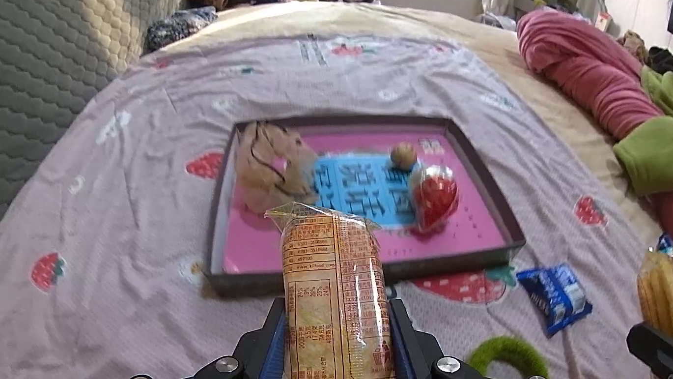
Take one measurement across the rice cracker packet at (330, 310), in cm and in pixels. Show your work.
Actual span ≈ 3.7 cm
Endpoints: (286, 314), (387, 306)
Span in the image = sqrt((387 - 286)^2 + (314 - 306)^2) = 101 px
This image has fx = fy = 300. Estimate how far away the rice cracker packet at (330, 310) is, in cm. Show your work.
Distance = focal length * actual span / span in the image = 300 * 3.7 / 101 = 11.0 cm
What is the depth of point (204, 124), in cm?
40.8
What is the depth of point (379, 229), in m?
0.302
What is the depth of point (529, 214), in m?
0.327
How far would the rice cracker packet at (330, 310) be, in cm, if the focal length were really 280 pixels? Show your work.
Distance = focal length * actual span / span in the image = 280 * 3.7 / 101 = 10.3 cm
